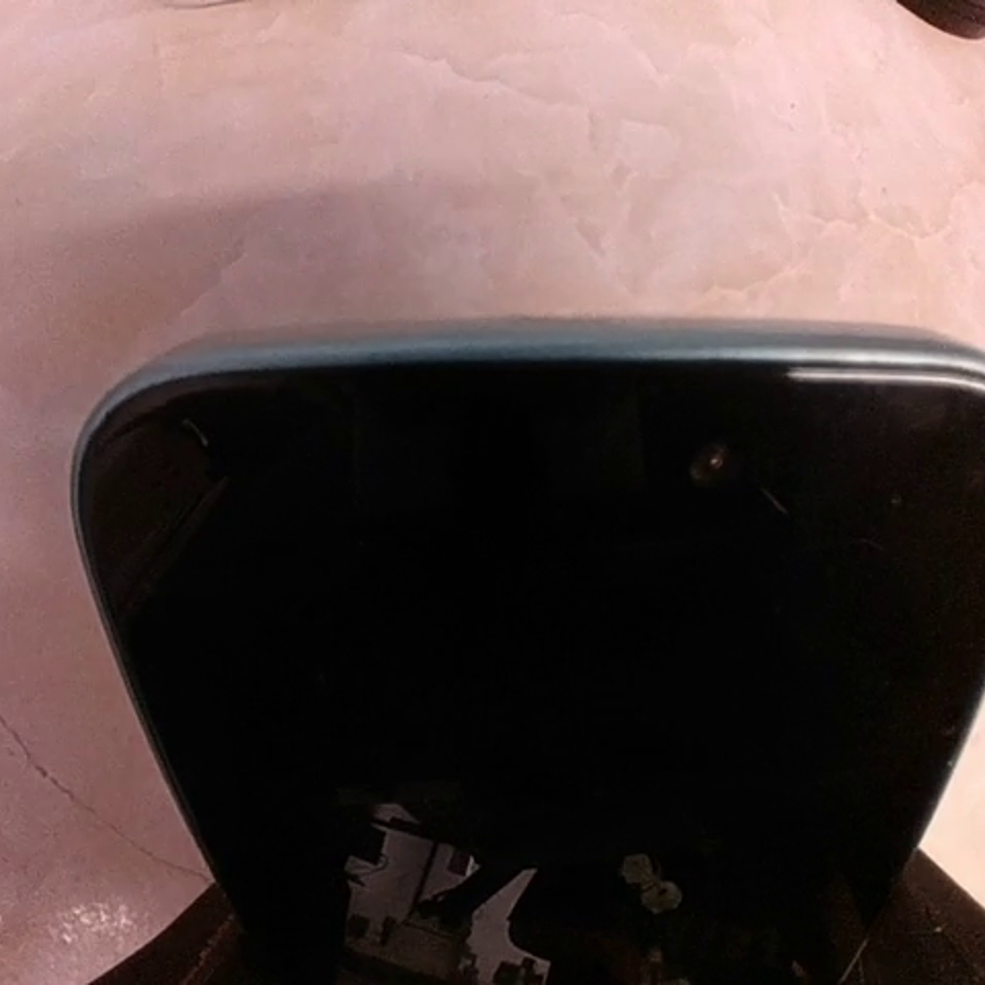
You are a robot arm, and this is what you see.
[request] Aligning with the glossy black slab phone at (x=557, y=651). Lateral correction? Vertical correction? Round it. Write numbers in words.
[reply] left: zero centimetres; up: six centimetres
